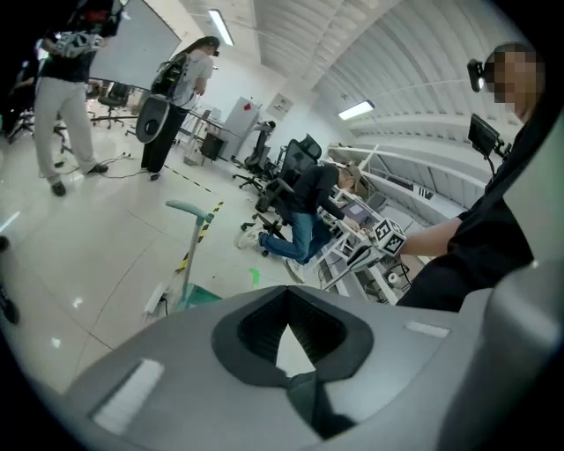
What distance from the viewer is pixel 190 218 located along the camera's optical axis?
1.069m

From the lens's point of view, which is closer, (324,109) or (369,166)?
(369,166)

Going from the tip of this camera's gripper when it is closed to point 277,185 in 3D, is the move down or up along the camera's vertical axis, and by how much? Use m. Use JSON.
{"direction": "up", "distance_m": 0.418}

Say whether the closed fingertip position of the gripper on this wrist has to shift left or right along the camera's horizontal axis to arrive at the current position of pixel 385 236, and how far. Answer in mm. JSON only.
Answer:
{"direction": "right", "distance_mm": 273}

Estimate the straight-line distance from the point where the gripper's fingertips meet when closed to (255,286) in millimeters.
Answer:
996

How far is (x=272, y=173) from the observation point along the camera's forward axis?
2.454 metres

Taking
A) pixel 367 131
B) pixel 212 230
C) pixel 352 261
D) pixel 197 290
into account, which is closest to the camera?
pixel 352 261

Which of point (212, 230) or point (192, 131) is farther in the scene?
point (192, 131)

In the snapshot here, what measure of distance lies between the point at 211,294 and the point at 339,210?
111.0 cm

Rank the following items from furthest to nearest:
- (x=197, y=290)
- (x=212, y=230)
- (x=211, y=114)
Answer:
(x=211, y=114) → (x=212, y=230) → (x=197, y=290)

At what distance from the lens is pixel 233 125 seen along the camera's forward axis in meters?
2.523

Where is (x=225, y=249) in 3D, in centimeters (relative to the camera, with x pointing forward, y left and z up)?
(106.9, 49.6, -22.4)

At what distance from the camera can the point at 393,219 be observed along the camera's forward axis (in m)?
2.625

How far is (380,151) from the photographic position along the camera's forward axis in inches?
65.50

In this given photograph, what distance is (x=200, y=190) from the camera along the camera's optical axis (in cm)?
145.8

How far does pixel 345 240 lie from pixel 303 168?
2.950 ft

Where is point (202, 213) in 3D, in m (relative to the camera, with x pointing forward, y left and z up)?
(0.298, 0.200, 0.024)

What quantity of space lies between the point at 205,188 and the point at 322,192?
57.52 inches

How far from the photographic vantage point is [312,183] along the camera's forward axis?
1108mm

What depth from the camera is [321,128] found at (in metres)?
3.138

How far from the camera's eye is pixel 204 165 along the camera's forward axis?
2.053m

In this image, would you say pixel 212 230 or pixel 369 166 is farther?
pixel 369 166

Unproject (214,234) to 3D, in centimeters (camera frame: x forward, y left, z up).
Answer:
(111.7, 61.9, -10.2)

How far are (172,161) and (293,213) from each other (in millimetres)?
1945

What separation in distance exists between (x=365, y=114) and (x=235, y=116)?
3.085 m

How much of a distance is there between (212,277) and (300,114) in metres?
3.954

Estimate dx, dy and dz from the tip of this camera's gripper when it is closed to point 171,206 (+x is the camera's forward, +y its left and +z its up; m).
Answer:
(0.148, 0.271, 0.093)
